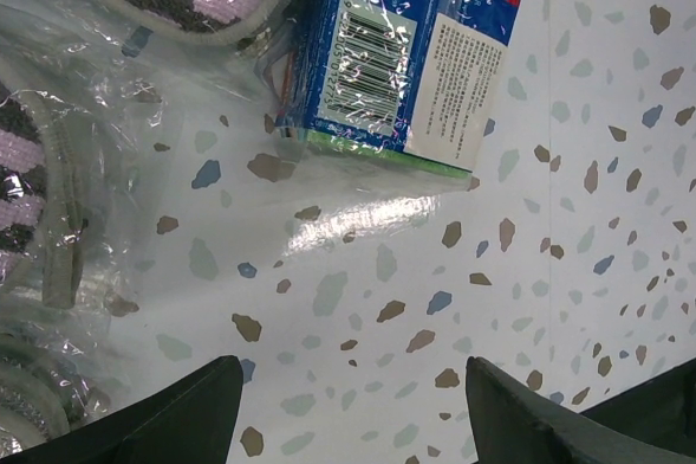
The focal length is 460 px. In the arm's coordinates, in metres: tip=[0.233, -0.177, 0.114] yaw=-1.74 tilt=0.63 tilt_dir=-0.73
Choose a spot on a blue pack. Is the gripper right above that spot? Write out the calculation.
Blue pack: pixel (395, 77)
Going straight down, the gripper lands at: (286, 276)
Offset right in the picture ~ 0.029 m
Offset up in the picture ~ 0.090 m
Picture right, in the arm's axes = (cos(yaw), sin(yaw)) = (cos(-1.74), sin(-1.74)) = (-0.168, -0.986)
Picture up, in the arm's axes = (-sin(yaw), cos(yaw)) = (0.986, -0.168)
Move = offset right * picture right + offset up * picture up = 0.029 * (-0.168, -0.986) + 0.090 * (0.986, -0.168) = (0.084, -0.044) m
New position = tip + move = (0.233, -0.177) + (0.084, -0.044) = (0.317, -0.221) m
Distance to move = sqrt(0.084**2 + (-0.044)**2) = 0.095 m
Lined up (within 0.02 m)? 0.095 >= 0.02, so no
